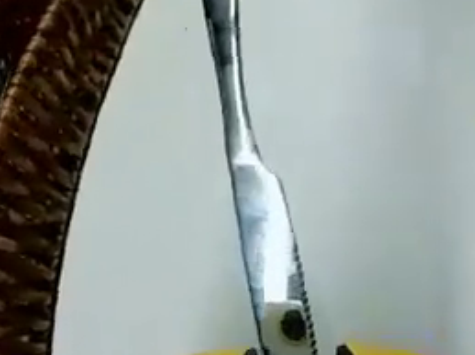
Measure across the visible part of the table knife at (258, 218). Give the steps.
True size ≈ 1.8 cm
Edges: (238, 222), (288, 213)
Apparent size = √((288 − 238)² + (222 − 213)²) = 51 px
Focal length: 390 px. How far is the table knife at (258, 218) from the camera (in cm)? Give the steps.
Distance from the camera = focal length × true size ÷ apparent size = 390 × 1.8 ÷ 51 = 13.8 cm
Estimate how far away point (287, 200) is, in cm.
13.9
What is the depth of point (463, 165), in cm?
14.1
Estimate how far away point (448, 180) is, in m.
0.139
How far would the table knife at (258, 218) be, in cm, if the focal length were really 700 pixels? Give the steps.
Distance from the camera = focal length × true size ÷ apparent size = 700 × 1.8 ÷ 51 = 24.7 cm
